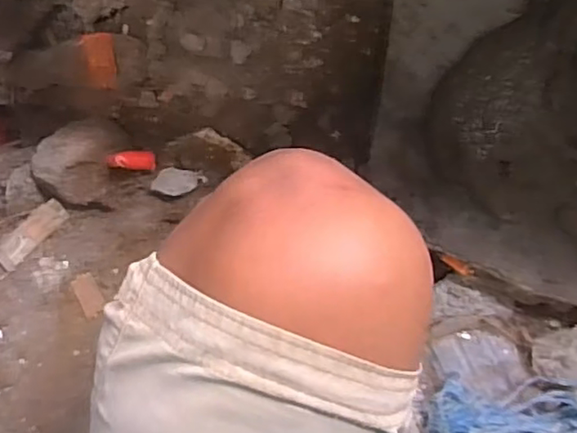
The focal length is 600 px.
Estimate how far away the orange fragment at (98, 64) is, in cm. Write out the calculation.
Endpoints: (95, 32), (102, 90)
Physical span ≈ 6.7 cm
Apparent span = √((102 - 95)² + (90 - 32)²) = 58 px
Depth = focal length · physical span / apparent span = 600 · 6.7 / 58 = 69.3 cm
